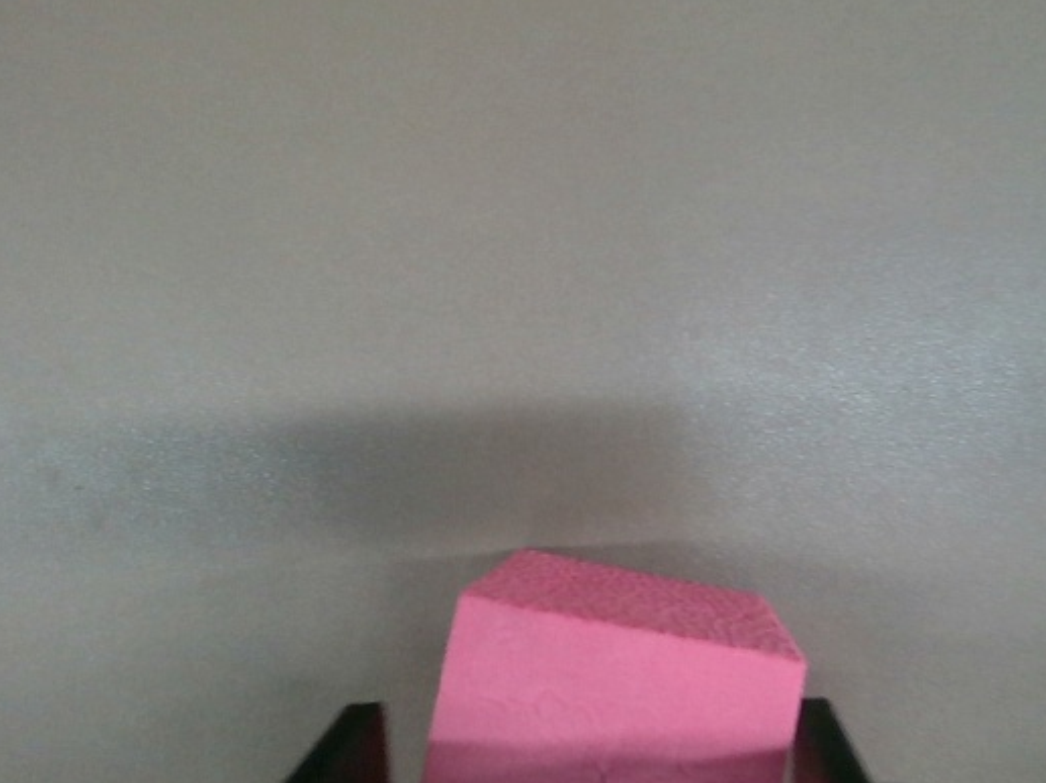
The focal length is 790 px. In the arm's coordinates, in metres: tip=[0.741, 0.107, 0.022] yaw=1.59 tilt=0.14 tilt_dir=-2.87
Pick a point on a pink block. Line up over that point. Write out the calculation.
Pink block: at (616, 717)
Going straight down, the gripper lands at: (588, 723)
Offset right in the image ≈ 0.007 m
Offset up in the image ≈ 0.014 m
Image right, in the arm's axes = (cos(yaw), sin(yaw)) = (cos(1.59), sin(1.59)) = (-0.019, 1.000)
Image up, in the arm's axes = (-sin(yaw), cos(yaw)) = (-1.000, -0.019)
Move = offset right · image right + offset up · image up = 0.007 · (-0.019, 1.000) + 0.014 · (-1.000, -0.019) = (-0.014, 0.007) m
Target = tip + move = (0.741, 0.107) + (-0.014, 0.007) = (0.727, 0.114) m
Length of the move = √((-0.014)² + 0.007²) = 0.016 m
Lined up to begin with (within 0.02 m)? 0.016 < 0.02, so yes
